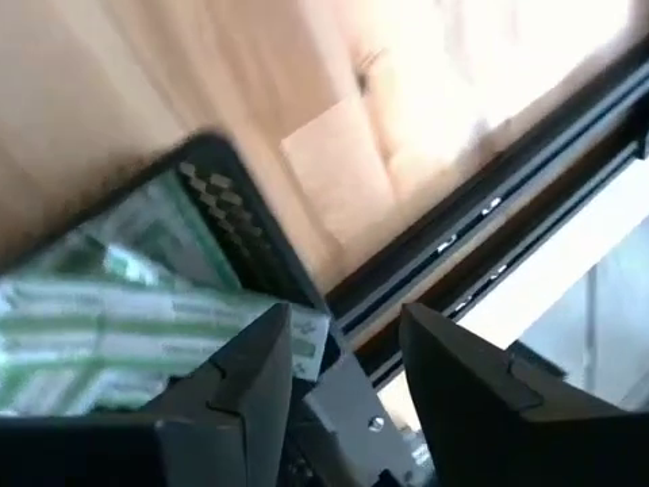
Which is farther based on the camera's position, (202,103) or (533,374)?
(202,103)

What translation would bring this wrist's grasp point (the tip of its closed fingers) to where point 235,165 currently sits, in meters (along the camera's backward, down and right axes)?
(-0.016, -0.041, -0.033)

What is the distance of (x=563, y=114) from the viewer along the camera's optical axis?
28.9 cm

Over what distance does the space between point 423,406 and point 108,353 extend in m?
0.128

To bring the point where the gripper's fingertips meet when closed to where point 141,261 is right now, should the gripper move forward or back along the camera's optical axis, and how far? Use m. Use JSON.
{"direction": "forward", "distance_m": 0.053}

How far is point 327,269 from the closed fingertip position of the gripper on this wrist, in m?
0.129

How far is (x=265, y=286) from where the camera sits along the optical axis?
0.600 feet

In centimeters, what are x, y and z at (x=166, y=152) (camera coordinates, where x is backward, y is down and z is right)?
(-16.5, -3.5, -6.0)

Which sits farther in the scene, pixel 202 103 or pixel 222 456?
pixel 202 103

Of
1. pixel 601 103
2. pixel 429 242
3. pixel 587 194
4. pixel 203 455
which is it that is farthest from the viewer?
pixel 587 194

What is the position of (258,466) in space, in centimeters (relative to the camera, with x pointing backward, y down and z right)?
(-6.8, 3.5, -1.0)

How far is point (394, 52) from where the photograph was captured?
204 mm

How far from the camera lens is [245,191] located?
0.433 ft

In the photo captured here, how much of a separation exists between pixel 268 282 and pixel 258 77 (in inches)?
3.20

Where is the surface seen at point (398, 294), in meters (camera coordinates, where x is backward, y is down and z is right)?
(-0.249, 0.029, 0.041)

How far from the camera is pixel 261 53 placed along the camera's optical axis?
6.70 inches

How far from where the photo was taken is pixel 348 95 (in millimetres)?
200

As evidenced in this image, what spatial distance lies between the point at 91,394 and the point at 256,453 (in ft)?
0.449

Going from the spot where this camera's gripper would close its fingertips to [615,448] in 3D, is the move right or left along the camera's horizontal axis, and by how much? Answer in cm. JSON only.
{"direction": "right", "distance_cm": 2.0}

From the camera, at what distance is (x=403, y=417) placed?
0.333 metres

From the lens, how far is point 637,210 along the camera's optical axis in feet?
1.361

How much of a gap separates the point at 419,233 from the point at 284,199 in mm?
91

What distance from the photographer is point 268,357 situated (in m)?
0.075

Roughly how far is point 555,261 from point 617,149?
3.87 inches

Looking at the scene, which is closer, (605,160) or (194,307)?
(194,307)

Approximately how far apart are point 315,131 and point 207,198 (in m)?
0.064

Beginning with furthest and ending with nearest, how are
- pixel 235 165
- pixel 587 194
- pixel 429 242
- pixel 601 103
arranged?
pixel 587 194 > pixel 601 103 > pixel 429 242 > pixel 235 165
